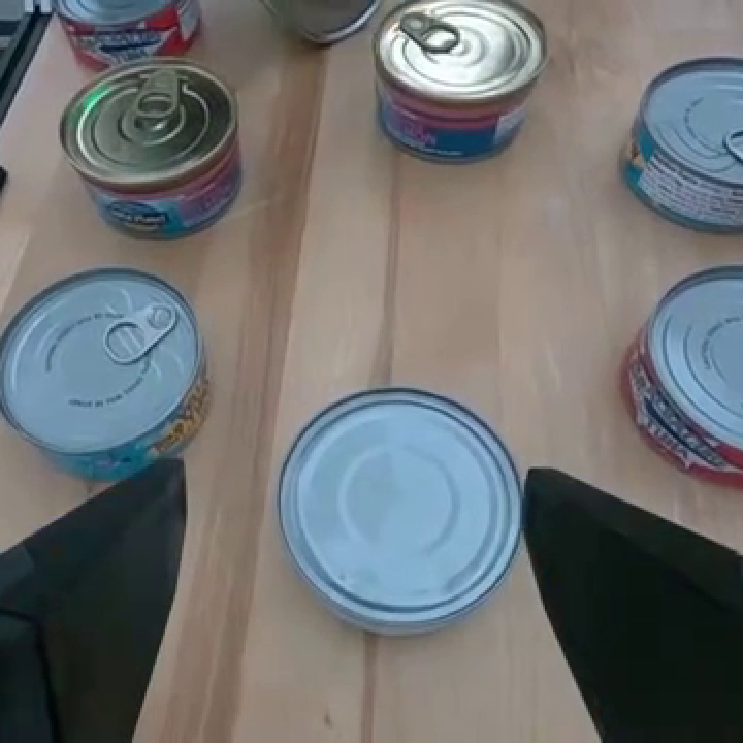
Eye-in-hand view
The fingertips would draw level with the blue-lidded tin at pixel (399,506) after a forward move of 11 centimeters.
The left/right displacement of the blue-lidded tin at pixel (399,506) relative to the tool tip is 2 centimeters to the right.
To be aimed dead at the blue-lidded tin at pixel (399,506), I should move in my camera view down.
